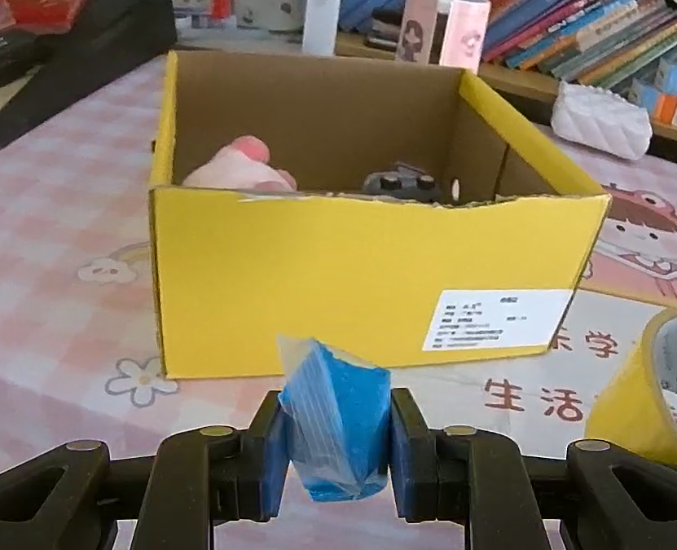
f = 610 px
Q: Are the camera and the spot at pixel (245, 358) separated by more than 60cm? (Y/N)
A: N.
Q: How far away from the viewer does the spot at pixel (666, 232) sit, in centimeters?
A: Somewhere near 54.3cm.
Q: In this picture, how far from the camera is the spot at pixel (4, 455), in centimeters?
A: Around 34.2cm.
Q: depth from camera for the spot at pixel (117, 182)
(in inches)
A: Its depth is about 18.9in.
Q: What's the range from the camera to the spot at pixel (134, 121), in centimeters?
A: I'd estimate 58.3cm.
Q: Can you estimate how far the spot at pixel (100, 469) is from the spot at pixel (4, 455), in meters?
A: Around 0.324m, point to point.
